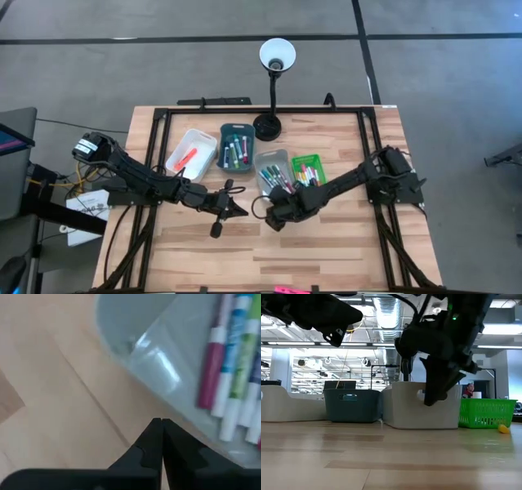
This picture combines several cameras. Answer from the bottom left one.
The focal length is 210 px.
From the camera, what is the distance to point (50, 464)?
0.15 metres

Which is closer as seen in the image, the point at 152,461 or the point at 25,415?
the point at 152,461

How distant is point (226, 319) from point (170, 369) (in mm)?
54

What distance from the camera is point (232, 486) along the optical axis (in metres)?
0.04

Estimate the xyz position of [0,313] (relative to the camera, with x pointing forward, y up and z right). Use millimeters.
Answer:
(161, 60, -98)

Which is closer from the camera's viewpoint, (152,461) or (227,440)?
(152,461)

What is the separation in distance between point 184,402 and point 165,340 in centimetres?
4.8

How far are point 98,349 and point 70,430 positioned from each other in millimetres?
62

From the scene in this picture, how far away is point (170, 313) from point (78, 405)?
97 millimetres

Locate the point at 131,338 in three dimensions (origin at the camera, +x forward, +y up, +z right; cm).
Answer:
(14.3, 3.7, 0.1)

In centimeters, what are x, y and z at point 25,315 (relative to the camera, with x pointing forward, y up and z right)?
(16.1, 5.8, -8.0)

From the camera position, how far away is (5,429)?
15.1cm

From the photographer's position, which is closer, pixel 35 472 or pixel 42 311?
pixel 35 472

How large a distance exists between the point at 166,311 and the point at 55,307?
85 millimetres

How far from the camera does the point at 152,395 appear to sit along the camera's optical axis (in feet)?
0.50

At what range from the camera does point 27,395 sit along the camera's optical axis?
154 mm

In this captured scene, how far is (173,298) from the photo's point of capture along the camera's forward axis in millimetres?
155

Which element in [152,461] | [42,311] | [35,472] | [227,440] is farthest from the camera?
[42,311]

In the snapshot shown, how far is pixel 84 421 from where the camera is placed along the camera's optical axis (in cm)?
15.1

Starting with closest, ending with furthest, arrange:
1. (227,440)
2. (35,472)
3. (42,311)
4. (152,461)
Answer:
(35,472) < (152,461) < (227,440) < (42,311)

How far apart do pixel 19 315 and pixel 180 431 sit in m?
0.15

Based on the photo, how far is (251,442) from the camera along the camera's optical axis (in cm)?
14.2

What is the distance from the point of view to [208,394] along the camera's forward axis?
0.14 metres
